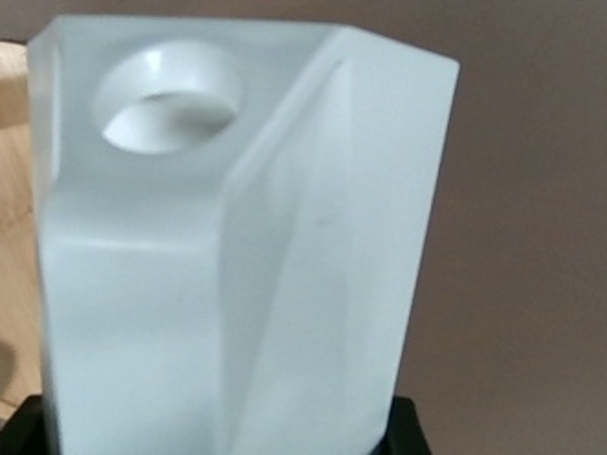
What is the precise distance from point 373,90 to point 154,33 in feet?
0.115

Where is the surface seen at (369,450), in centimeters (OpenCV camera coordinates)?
(1.3, 4.3, 14.2)

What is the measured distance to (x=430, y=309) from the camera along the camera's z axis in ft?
1.400

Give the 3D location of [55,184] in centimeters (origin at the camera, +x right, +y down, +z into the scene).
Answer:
(-2.9, -0.5, 8.2)

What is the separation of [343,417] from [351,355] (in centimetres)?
1.3

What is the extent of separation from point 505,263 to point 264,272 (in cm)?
34.8

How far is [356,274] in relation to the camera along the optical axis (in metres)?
0.122

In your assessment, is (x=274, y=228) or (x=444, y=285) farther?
(x=444, y=285)

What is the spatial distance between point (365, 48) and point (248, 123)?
28 mm

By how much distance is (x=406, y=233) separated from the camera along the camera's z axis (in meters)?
0.130

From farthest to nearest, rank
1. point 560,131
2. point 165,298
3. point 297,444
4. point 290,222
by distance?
1. point 560,131
2. point 297,444
3. point 290,222
4. point 165,298

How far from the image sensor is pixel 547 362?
448 mm

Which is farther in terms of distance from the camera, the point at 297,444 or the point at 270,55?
the point at 297,444

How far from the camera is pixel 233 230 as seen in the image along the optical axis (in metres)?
0.085

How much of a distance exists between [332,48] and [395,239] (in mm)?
39

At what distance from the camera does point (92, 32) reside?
0.336 feet

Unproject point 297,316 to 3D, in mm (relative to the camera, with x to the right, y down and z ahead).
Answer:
(-1, 14, 115)

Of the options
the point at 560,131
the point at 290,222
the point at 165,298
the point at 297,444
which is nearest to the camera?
the point at 165,298

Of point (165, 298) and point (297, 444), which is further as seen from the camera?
point (297, 444)

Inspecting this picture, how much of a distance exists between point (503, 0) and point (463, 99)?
0.186 feet

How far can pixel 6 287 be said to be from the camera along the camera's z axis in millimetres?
375

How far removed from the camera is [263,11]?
0.366 meters

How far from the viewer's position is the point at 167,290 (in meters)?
0.082
